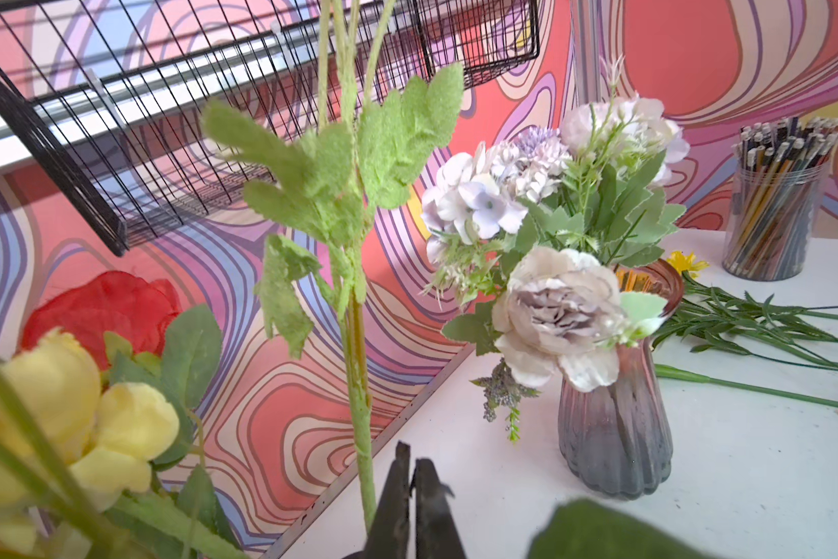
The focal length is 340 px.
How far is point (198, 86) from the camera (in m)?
0.29
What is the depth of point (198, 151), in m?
0.32
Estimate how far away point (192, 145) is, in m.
0.32
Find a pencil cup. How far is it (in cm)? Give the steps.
Pixel: (776, 201)
Edge pixels: (766, 280), (781, 173)
Span in pixels = √((781 − 766)² + (280 − 173)²) = 108 px
Actual span ≈ 14.2 cm
Depth = focal length × actual span ÷ span in pixels = 340 × 14.2 ÷ 108 = 44.7 cm
